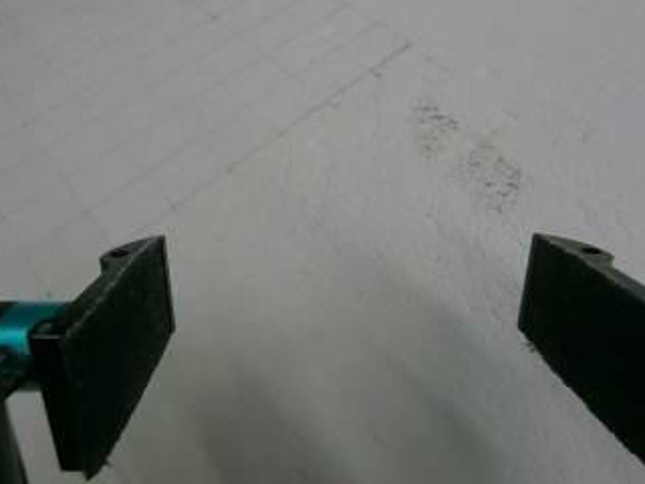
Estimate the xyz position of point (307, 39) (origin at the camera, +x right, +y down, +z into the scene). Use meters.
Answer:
(-0.007, -0.087, 0.188)

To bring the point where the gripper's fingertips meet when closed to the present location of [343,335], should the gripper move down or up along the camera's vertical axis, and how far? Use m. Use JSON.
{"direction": "down", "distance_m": 0.020}

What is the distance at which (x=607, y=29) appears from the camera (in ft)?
0.598

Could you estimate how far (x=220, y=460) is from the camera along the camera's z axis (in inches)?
4.24

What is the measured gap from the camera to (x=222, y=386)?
0.383 ft

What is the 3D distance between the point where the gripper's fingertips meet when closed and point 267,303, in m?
0.027

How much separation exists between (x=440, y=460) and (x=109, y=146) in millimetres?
151

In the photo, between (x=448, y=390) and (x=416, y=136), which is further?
(x=416, y=136)

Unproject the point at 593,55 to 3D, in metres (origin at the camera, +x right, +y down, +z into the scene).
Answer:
(0.105, -0.073, 0.175)

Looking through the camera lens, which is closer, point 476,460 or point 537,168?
point 476,460

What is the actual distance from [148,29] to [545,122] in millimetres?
173

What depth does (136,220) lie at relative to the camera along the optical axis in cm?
14.4

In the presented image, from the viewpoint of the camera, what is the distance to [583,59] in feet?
0.572

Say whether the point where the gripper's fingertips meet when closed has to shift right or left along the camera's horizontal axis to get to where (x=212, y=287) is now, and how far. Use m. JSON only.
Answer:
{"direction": "left", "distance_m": 0.036}

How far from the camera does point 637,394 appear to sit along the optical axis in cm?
7.0

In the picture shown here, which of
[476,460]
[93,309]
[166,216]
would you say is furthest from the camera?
[166,216]

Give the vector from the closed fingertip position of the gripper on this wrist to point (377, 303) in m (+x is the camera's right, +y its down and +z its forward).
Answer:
(0.013, 0.011, 0.015)

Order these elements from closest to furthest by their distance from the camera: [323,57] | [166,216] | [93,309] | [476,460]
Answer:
[93,309]
[476,460]
[166,216]
[323,57]

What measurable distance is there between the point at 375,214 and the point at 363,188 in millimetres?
11

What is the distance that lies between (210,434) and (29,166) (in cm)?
12.2

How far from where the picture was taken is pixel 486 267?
132 mm

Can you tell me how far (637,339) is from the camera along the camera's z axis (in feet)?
0.228

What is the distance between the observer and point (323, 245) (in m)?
0.137

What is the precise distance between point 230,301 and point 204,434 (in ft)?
0.120

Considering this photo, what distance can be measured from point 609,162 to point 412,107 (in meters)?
0.068

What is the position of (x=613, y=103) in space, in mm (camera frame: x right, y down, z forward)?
(105, -50, 162)

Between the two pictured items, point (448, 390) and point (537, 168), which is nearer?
point (448, 390)
